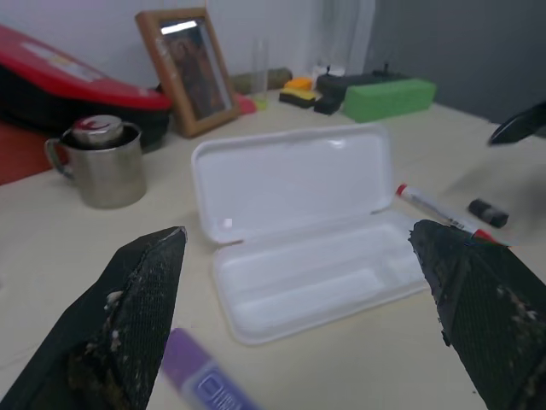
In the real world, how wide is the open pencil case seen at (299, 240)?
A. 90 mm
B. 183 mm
B
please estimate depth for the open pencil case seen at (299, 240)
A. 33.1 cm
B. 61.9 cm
A
